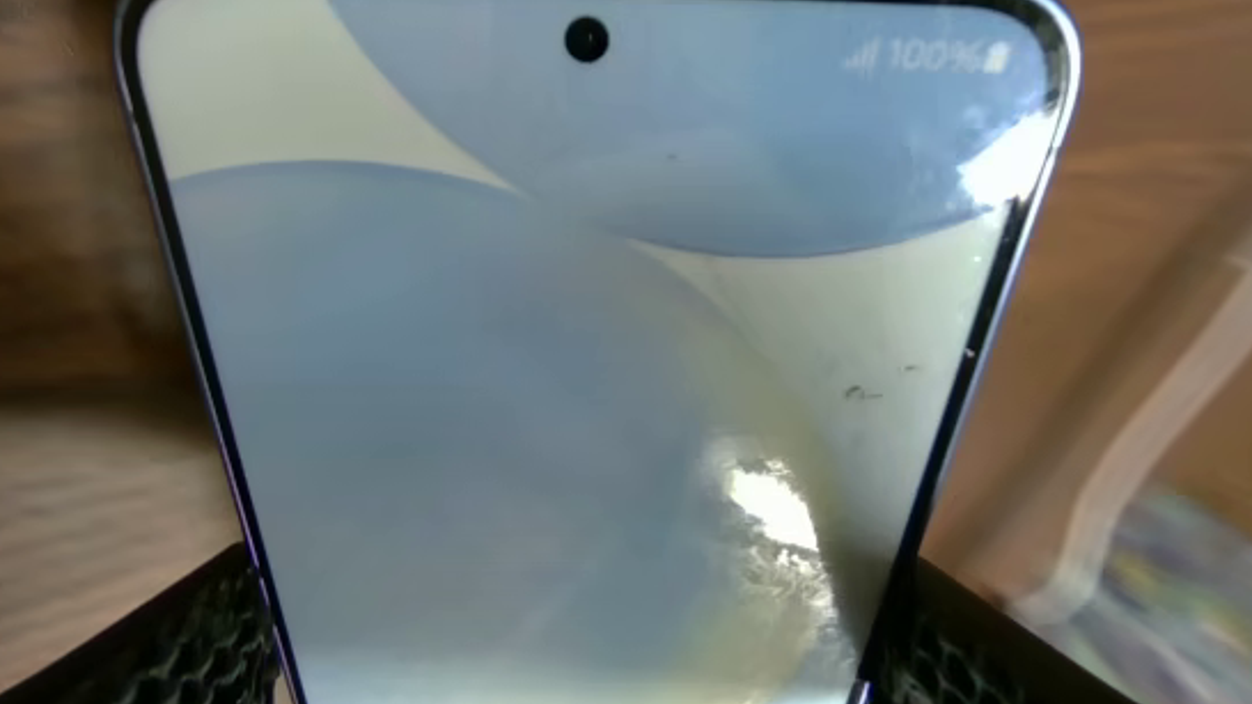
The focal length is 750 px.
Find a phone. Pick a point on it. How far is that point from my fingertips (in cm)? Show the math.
Where the fingertips would meet: pixel (583, 586), depth ≈ 9.5 cm
Phone: pixel (597, 209), depth ≈ 6.3 cm
Ahead = object depth - fingertip depth = 6.3 - 9.5 = -3.2 cm
Right of the fingertips ≈ 0.1 cm
Down from the fingertips ≈ -4.3 cm
Distance = sqrt(ahead^2 + right^2 + down^2) = sqrt((-3.2)^2 + 0.1^2 + (-4.3)^2) = 5.4 cm
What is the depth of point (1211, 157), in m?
0.268
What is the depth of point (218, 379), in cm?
7.1
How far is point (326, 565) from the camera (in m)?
0.083
